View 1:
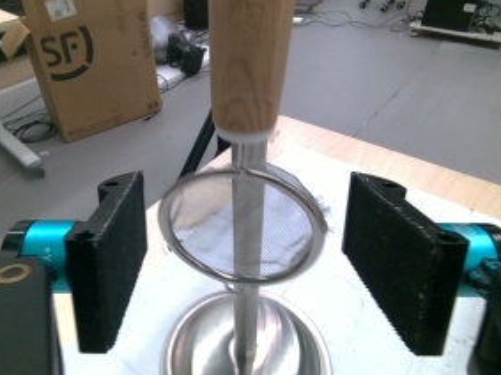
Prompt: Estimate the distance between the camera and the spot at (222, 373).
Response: 326 mm

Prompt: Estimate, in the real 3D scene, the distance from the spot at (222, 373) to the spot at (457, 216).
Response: 354 mm

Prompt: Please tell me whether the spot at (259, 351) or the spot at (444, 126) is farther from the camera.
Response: the spot at (444, 126)

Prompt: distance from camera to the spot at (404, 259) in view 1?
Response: 85 mm

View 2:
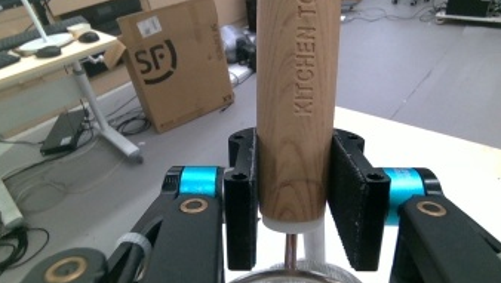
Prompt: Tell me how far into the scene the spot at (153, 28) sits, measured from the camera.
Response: 1618 mm

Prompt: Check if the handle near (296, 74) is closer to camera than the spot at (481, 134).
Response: yes

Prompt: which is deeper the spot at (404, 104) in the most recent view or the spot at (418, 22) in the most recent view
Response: the spot at (418, 22) in the most recent view

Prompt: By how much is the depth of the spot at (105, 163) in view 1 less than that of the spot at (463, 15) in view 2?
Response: 1122 mm

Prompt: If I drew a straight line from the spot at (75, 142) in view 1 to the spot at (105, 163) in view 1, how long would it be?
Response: 255 mm

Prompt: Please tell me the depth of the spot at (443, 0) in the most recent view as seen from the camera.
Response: 3219 mm

